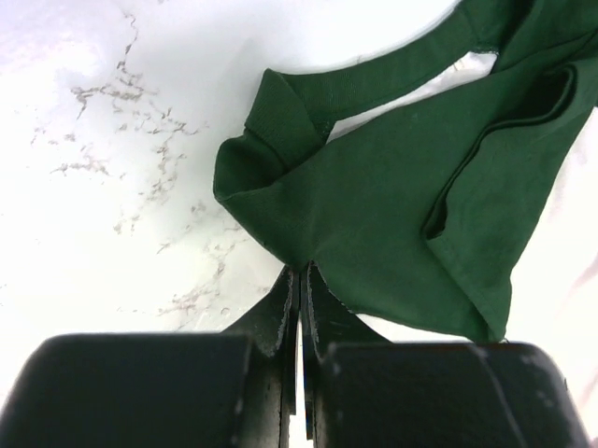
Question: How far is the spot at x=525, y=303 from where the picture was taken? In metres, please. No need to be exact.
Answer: ~0.31 m

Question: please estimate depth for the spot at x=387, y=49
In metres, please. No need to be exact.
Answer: ~0.19 m

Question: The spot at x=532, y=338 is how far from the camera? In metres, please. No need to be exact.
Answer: ~0.34 m

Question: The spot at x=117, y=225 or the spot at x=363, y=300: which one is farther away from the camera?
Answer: The spot at x=363, y=300

